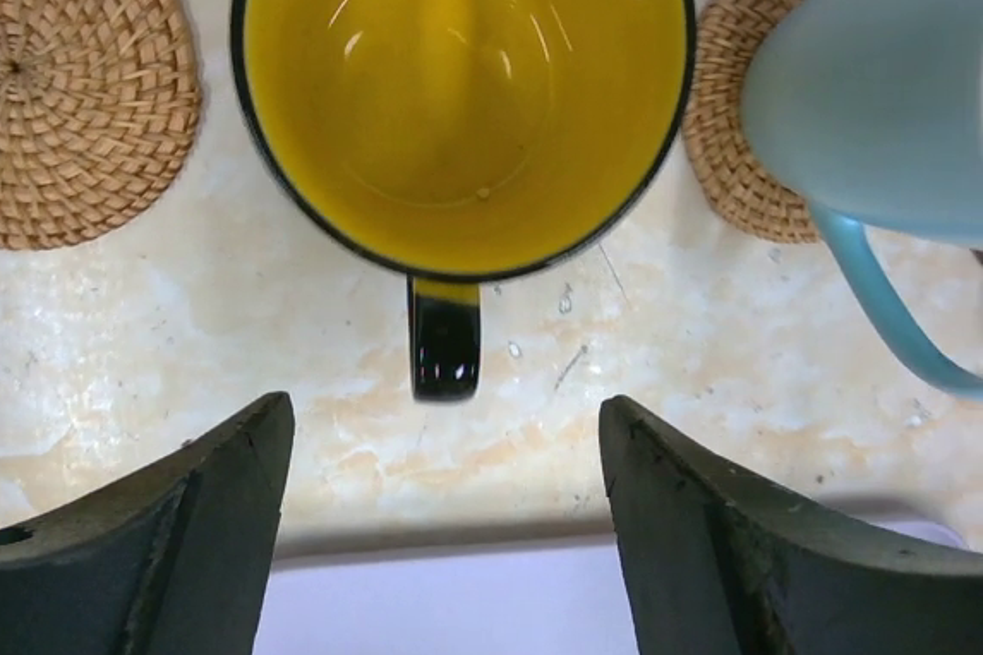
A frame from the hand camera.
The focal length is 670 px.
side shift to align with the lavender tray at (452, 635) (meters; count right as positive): 0.003
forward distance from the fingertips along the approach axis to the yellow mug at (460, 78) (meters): 0.111
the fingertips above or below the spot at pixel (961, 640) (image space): above
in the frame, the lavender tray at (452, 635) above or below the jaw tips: below
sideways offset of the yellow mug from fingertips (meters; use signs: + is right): 0.003
